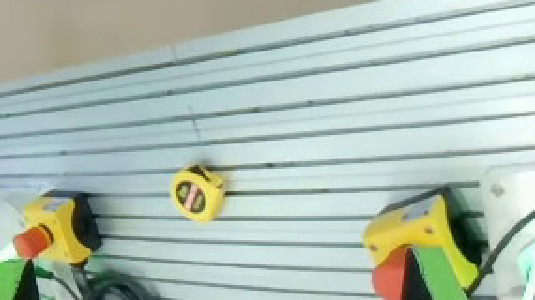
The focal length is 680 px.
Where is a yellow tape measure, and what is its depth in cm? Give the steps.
Location: (199, 190)
Edge pixels: (172, 180), (221, 205)
Size in pixels = √((221 − 172)² + (205 − 180)²) = 55 px
Actual size ≈ 6.0 cm
Distance from the camera = focal length × actual size ÷ size in pixels = 680 × 6.0 ÷ 55 = 74.2 cm
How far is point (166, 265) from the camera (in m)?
0.82
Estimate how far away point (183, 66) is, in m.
0.70
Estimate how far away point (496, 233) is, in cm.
55.0
